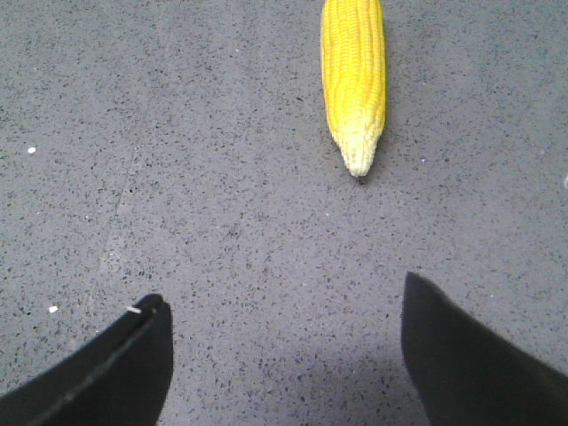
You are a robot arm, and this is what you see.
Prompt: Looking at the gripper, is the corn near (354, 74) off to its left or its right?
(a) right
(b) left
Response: (a)

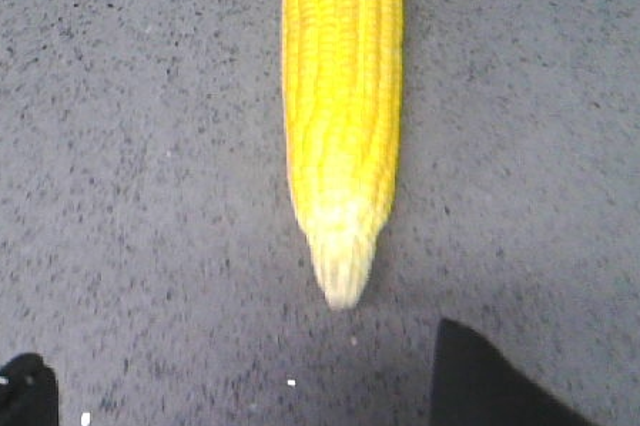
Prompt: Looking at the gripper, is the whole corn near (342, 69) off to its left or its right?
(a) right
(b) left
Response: (a)

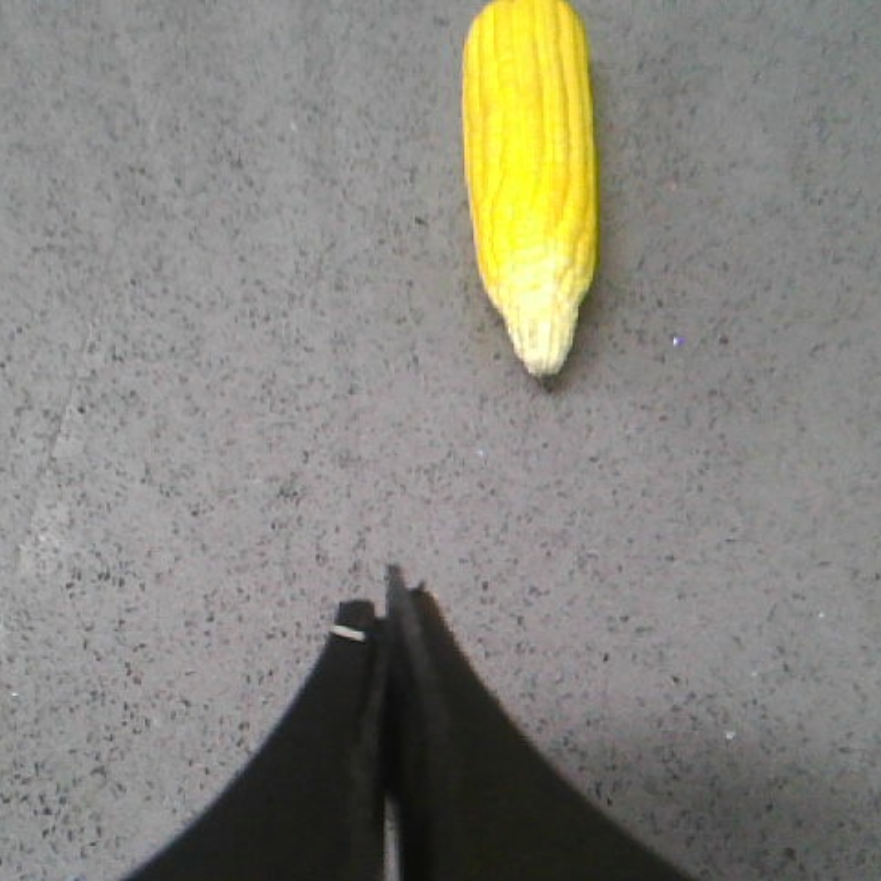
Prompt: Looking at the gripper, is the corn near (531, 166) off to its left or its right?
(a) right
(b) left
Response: (a)

